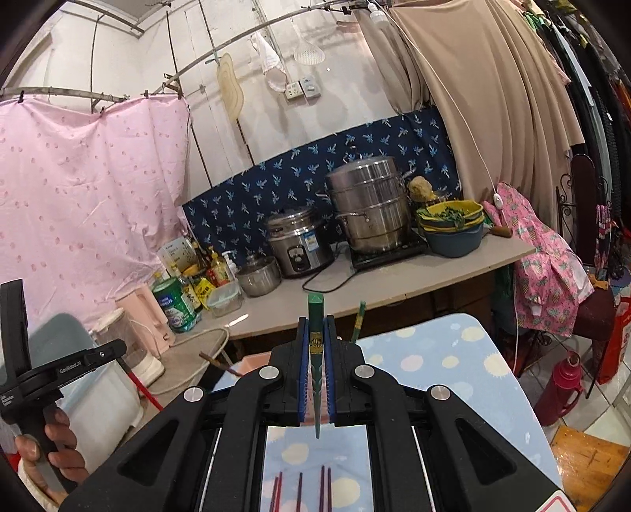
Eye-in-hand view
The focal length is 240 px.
[request] what is distance of the point at <437, 452> to the camera
Answer in cm. Digits only.
[reply] 4.2
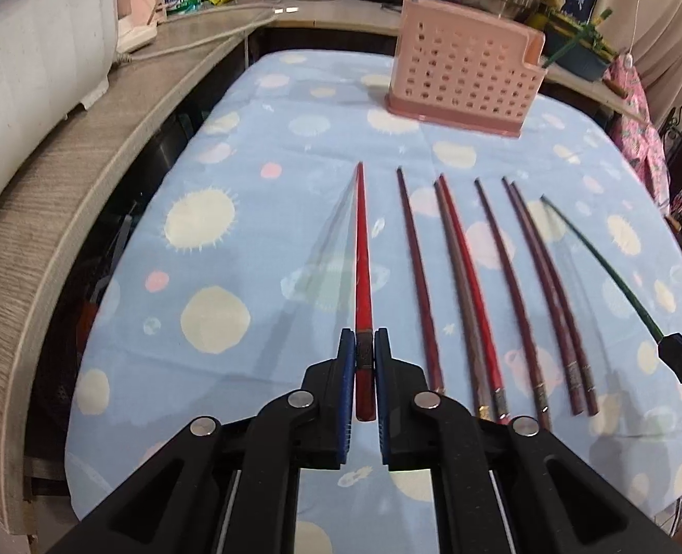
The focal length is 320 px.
[request] what is distance of the point at <440, 118> to the camera
Answer in cm. Digits only.
[reply] 33.7
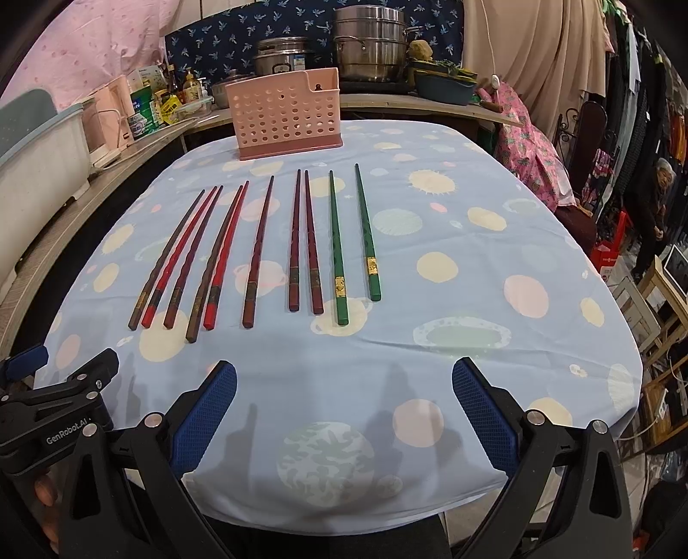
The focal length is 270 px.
[request] what is distance of the point at <441, 462> to the camera
Answer in cm. Digits only.
[reply] 11.5
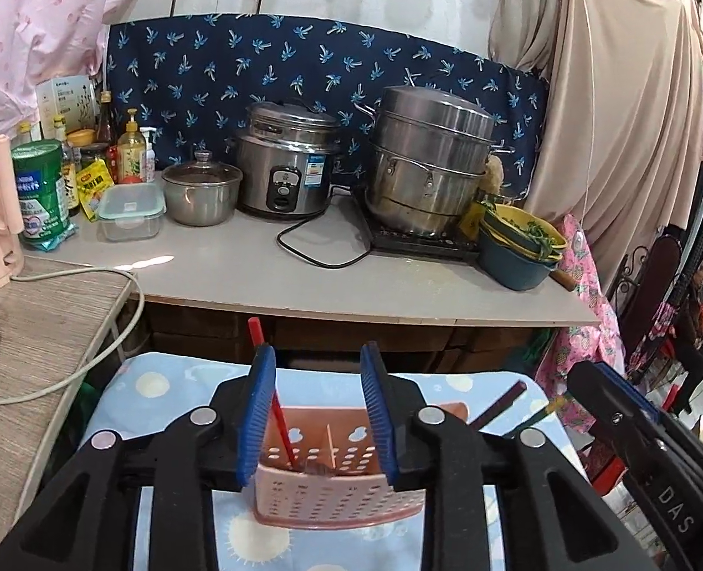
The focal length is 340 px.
[request] what is distance of the point at <424, 131> to the camera
Answer in cm. Digits only.
[reply] 63.6
